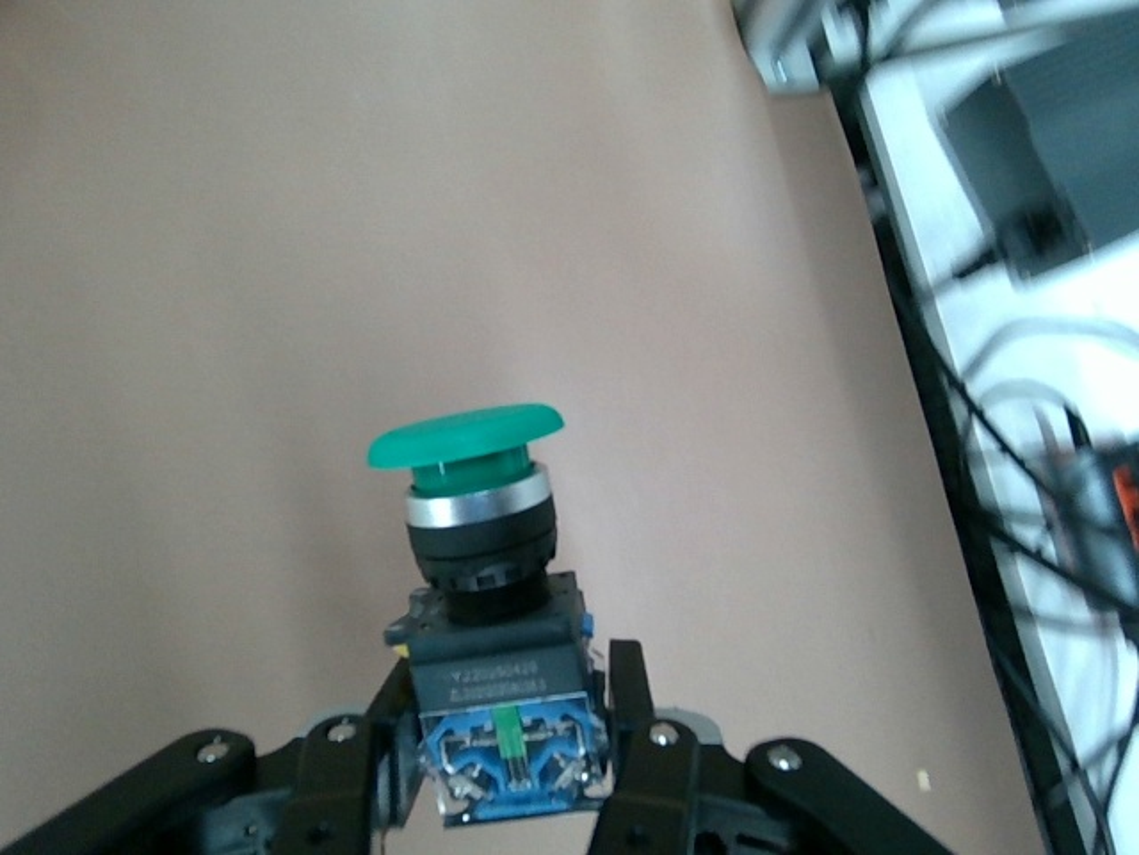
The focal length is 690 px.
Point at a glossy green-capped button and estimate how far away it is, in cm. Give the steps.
Position in the image: (465, 453)
Edge pixels: (379, 468), (536, 439)
Apparent size = sqrt((536 - 379)**2 + (468 - 439)**2) = 160 px
True size ~ 2.9 cm
Depth = focal length * true size / apparent size = 690 * 2.9 / 160 = 12.5 cm
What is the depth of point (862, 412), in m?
0.39
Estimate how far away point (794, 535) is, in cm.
37.7
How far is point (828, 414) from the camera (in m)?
0.39
